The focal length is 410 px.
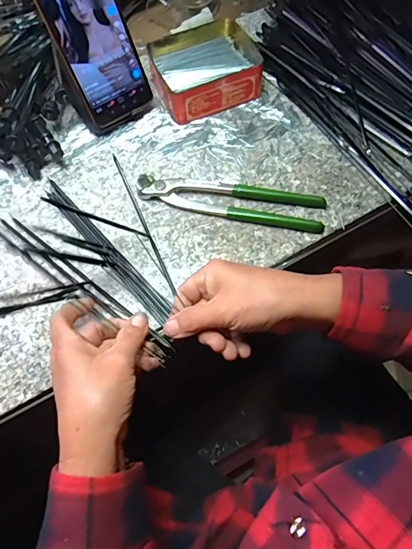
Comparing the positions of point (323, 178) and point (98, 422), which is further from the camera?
point (323, 178)

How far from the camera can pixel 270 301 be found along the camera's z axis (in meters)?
0.32

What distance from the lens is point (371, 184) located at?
17.59 inches

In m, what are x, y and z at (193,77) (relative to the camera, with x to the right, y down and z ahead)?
(-0.016, -0.256, 0.508)

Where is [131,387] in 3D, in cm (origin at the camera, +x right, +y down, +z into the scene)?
(-5.6, 8.4, 30.9)

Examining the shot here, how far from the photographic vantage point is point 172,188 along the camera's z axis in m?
0.43

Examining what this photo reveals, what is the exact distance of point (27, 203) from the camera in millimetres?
448

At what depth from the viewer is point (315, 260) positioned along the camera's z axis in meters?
0.83

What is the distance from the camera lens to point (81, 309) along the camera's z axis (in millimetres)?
368

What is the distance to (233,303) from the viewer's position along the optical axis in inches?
12.81

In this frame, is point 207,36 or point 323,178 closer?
point 323,178

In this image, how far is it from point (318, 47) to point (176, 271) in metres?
0.34

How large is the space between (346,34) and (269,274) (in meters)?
0.36

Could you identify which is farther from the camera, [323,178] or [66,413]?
[323,178]

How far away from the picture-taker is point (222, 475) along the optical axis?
56.1cm

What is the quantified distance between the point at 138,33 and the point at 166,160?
29.5 cm

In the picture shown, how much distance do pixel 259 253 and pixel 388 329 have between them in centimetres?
14.5

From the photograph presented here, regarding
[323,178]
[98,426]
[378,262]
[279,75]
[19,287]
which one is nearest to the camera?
[98,426]

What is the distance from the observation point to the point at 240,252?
0.42 meters

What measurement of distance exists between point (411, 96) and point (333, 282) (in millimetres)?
270

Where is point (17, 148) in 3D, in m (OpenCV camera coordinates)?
(-0.207, -0.139, 0.436)

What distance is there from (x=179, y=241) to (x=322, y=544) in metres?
0.28

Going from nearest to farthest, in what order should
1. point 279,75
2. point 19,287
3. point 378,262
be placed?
point 19,287, point 279,75, point 378,262
